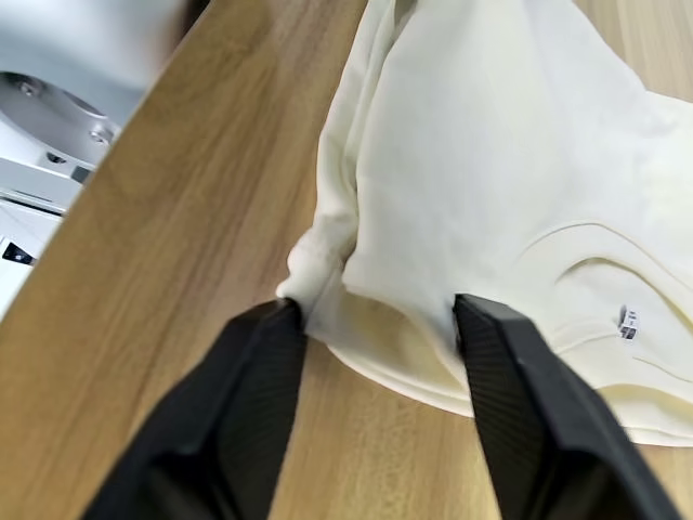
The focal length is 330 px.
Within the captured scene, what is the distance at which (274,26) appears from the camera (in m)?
0.137

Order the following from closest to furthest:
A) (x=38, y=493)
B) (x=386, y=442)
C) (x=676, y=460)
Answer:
(x=38, y=493) < (x=386, y=442) < (x=676, y=460)

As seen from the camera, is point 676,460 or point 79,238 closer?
point 79,238

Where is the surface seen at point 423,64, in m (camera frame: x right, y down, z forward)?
(0.028, -0.087, 0.133)

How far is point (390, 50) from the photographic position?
0.130m

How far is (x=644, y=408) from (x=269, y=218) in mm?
175

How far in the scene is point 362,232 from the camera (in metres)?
0.099

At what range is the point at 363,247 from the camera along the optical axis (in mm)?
97

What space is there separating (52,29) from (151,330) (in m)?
0.103

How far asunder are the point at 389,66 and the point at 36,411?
0.150 m

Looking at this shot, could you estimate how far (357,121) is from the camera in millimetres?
117

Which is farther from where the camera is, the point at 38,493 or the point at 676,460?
the point at 676,460

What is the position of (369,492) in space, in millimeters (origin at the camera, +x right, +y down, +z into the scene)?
(4, 64, 99)

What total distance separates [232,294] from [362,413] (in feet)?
0.174

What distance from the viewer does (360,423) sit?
9.8 cm

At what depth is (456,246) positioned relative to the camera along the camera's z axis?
0.116m

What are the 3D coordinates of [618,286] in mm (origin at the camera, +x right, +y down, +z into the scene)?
(125, 4, 156)

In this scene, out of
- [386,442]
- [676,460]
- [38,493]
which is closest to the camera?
[38,493]

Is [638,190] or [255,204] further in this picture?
[638,190]

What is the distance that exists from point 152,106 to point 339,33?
3.45 inches

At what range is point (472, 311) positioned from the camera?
8.6cm

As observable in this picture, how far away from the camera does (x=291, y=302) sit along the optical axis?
92mm
